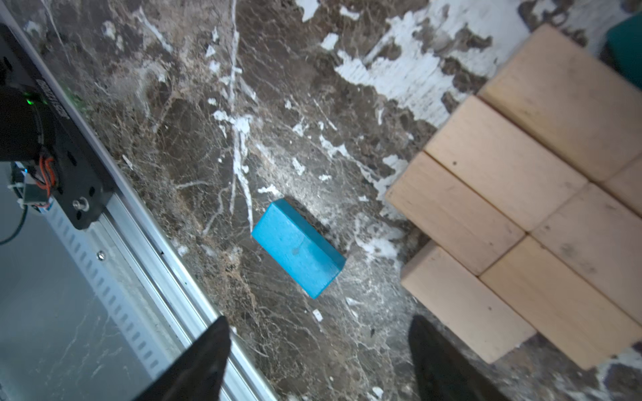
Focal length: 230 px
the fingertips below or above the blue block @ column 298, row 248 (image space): below
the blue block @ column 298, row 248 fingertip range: 2 inches
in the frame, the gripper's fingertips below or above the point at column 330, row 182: below
